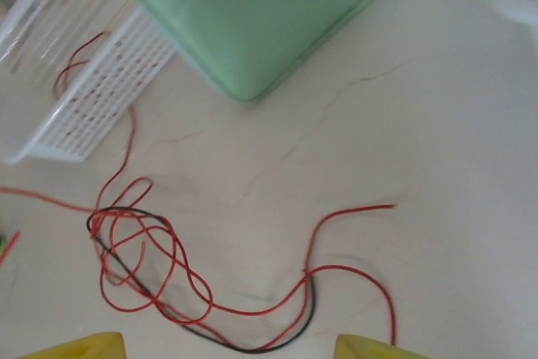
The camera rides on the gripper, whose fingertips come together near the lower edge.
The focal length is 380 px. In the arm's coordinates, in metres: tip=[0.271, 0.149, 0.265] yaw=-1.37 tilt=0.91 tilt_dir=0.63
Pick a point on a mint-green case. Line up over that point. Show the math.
Mint-green case: at (247, 31)
Spot straight below the gripper: (376, 349)
Error right in the image: about -0.066 m
Error up in the image: about 0.269 m
Image right, in the arm's axes = (cos(yaw), sin(yaw)) = (cos(-1.37), sin(-1.37)) = (0.199, -0.980)
Image up, in the arm's axes = (-sin(yaw), cos(yaw)) = (0.980, 0.199)
Move = error right * image right + error up * image up = -0.066 * (0.199, -0.980) + 0.269 * (0.980, 0.199) = (0.250, 0.118) m
New position = tip + move = (0.271, 0.149) + (0.250, 0.118) = (0.521, 0.267) m
Distance to move = sqrt(0.250^2 + 0.118^2) = 0.276 m
Already lined up (within 0.02 m)? 0.276 >= 0.02, so no
